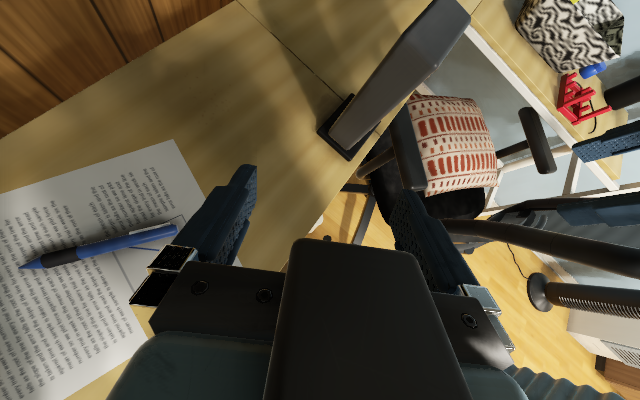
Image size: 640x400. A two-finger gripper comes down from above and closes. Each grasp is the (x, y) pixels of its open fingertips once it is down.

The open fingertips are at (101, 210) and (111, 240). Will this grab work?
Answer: No

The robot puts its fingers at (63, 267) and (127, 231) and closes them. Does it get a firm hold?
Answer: No

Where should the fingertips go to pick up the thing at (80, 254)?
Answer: [[102, 229], [109, 263]]

